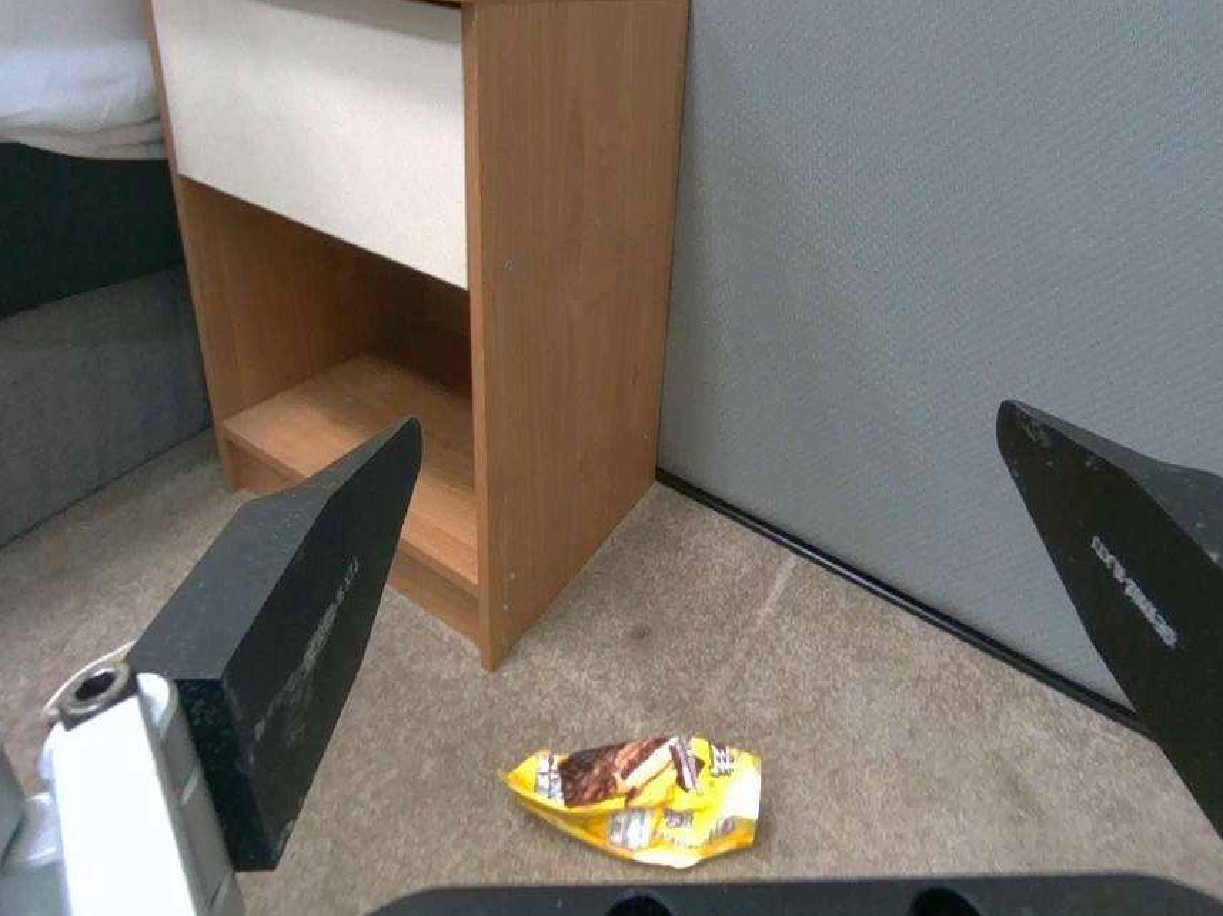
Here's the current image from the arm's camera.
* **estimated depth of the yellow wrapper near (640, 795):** 507 millimeters
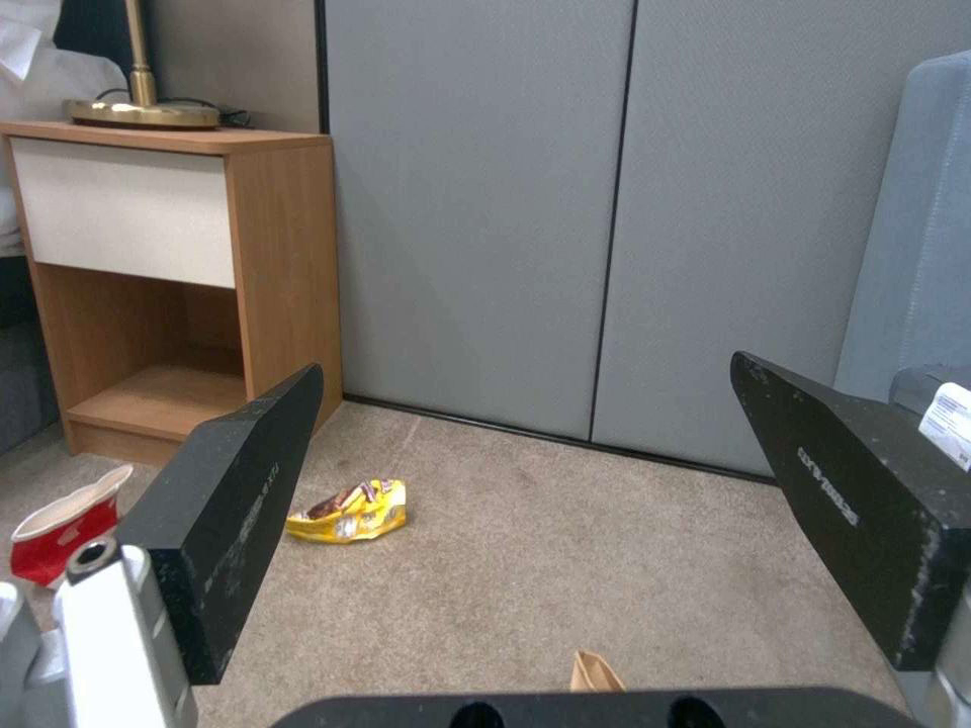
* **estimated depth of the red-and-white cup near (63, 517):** 642 millimeters
